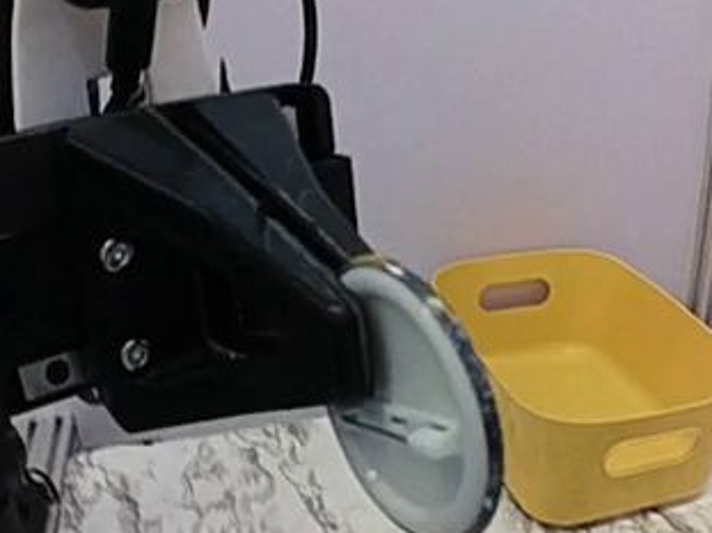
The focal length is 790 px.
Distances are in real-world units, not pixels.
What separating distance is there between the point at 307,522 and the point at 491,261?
34.0 centimetres

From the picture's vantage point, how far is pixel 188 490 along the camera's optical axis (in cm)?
66.7

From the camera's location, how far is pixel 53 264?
16.7 cm

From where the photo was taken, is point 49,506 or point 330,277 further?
point 49,506

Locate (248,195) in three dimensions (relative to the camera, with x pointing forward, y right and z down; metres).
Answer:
(0.133, -0.018, -0.012)

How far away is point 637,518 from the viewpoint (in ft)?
1.97

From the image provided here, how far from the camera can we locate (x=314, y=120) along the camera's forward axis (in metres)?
0.20

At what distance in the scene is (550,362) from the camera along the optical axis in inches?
32.56

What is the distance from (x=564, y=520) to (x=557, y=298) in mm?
304

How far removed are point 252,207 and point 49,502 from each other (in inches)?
24.43

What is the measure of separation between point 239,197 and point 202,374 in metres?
0.04

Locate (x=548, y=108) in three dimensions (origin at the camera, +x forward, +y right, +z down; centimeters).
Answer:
(78.0, 19.4, -16.3)

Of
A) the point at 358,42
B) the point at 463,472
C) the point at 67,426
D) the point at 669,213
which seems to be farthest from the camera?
the point at 669,213

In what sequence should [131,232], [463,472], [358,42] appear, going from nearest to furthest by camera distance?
1. [463,472]
2. [131,232]
3. [358,42]

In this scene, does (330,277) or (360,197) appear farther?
(360,197)

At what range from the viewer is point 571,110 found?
78.8cm

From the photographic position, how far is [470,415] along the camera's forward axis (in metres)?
0.10

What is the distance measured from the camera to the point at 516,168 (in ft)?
2.62

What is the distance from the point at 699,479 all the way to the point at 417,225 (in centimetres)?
36.9

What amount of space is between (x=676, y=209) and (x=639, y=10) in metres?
0.24

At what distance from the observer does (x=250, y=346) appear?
0.452 ft

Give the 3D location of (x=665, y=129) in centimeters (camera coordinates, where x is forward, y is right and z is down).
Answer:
(81.9, 33.8, -15.7)
